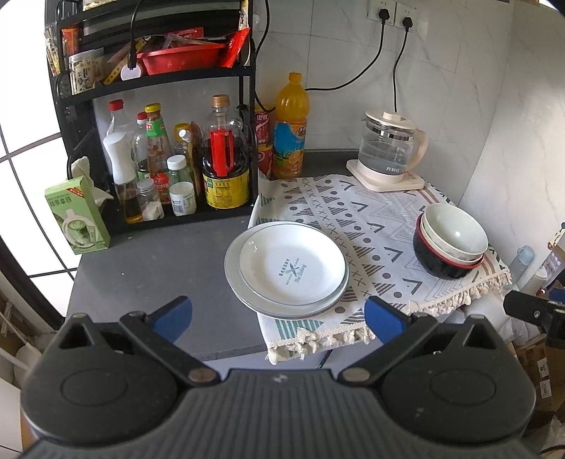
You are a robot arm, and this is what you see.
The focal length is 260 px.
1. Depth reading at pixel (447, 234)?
48.9 cm
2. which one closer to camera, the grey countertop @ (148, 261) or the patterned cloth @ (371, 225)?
the grey countertop
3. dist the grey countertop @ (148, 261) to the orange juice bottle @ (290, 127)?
43.8 cm
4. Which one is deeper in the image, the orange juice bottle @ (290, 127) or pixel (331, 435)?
the orange juice bottle @ (290, 127)
